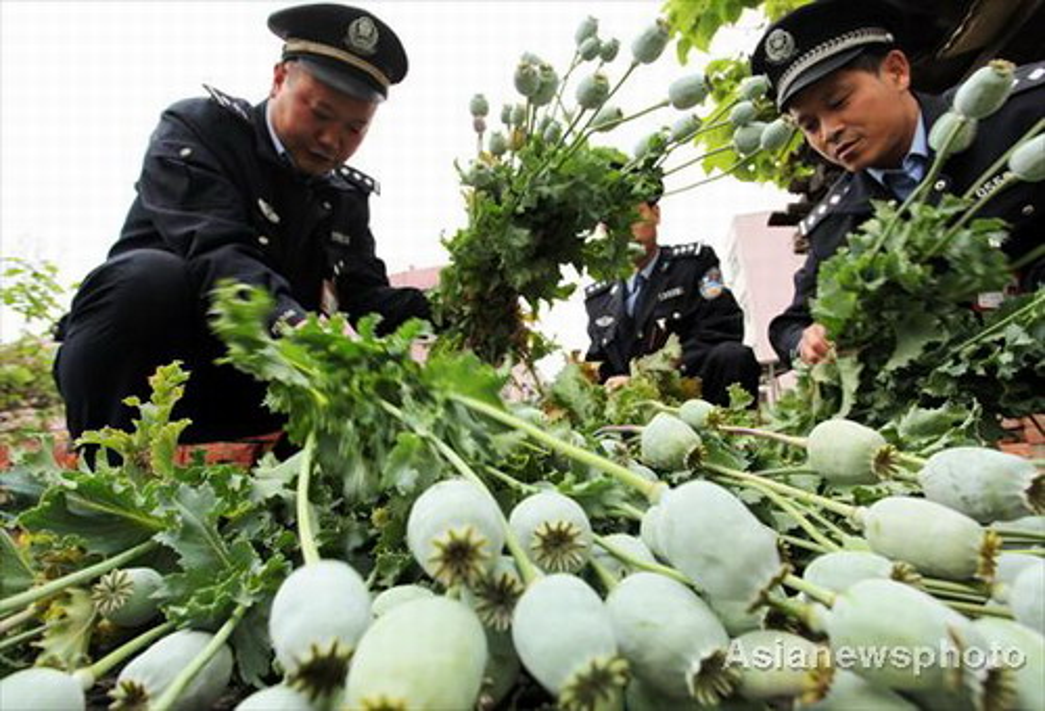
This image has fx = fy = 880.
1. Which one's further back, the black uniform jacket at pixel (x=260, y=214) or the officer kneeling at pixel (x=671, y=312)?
the officer kneeling
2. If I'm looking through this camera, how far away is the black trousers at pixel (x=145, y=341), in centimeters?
around 156.8 centimeters
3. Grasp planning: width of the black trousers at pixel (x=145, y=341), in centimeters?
around 42.2 centimeters
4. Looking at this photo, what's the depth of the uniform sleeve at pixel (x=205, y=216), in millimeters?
around 1648 millimeters
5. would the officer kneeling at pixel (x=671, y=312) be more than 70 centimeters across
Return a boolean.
false
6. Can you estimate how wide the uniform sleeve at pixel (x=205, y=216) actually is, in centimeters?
around 18.7 centimeters
